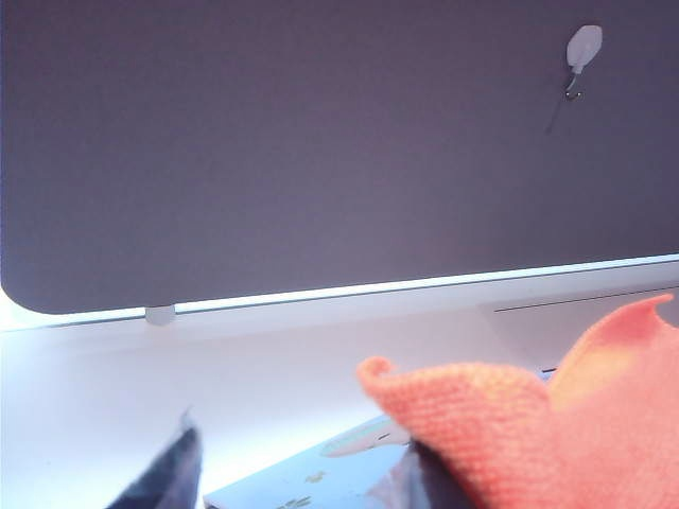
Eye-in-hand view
[request] Could you estimate how far the cloth at column 530, row 424 is from the camera? Answer in millimeters. Tell me briefly.
[reply] Around 76 millimeters.
[request] Tell me the distance from the viewpoint to point column 623, row 349. Answer in millimeters. Answer in a sentence.
[reply] It's 212 millimeters away.
[request] Based on this photo, what's the distance between point column 619, row 240 and the cloth at column 530, row 424? Answer in millimeters. Answer in a sentence.
[reply] They're about 552 millimeters apart.
[request] how far point column 607, row 252 from point column 384, row 144
Answer in millimeters. Tell me briefly.
[reply] Best guess: 345 millimeters.
[request] Point column 384, row 144 is how far from the camera? Answer in millimeters. Answer in a sentence.
[reply] The camera is 360 millimeters from point column 384, row 144.
[request] Give me the depth of point column 523, row 152. Answer in millimeters. Answer in a sentence.
[reply] That's 412 millimeters.
[request] At what distance from the camera does point column 289, row 142 appear? Answer in millimeters. Answer in a sentence.
[reply] It's 332 millimeters away.
[request] Is the camera closer to point column 619, row 240 than to point column 158, row 31? Return a boolean.
[reply] False
